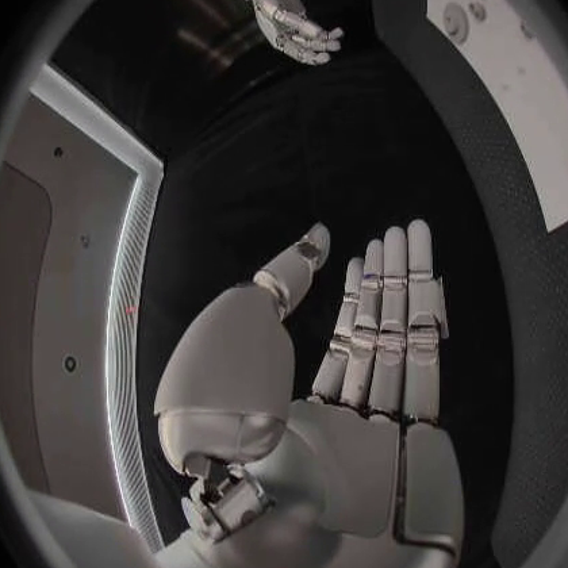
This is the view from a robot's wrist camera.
Q: In this image, which is closer: point (329,138) or point (271,135)?
A: point (329,138)
Q: What depth does the camera see point (292,175) at? In millimeters, please.
A: 725
Q: depth from camera for point (146,194)
In millimeters, please.
A: 1241
Q: please estimate depth for point (230,172)
In millimeters, please.
A: 919
